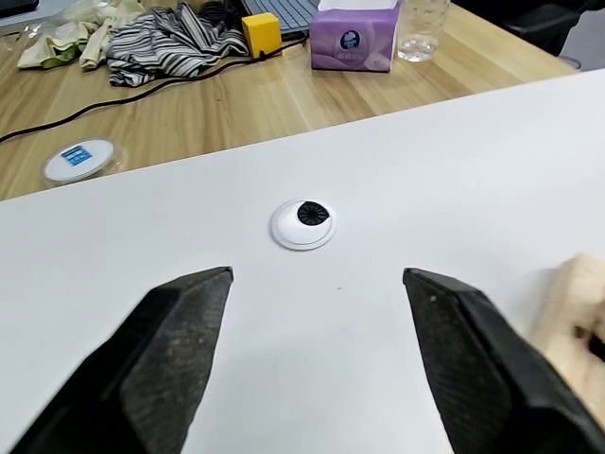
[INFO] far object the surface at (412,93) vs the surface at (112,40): the surface at (112,40)
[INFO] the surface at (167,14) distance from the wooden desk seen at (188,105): 10 in
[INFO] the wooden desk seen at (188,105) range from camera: 16 in
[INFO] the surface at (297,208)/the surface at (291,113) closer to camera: the surface at (297,208)
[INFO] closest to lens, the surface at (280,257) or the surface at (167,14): the surface at (280,257)
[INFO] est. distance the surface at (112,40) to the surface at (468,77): 22 in
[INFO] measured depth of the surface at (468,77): 16 in
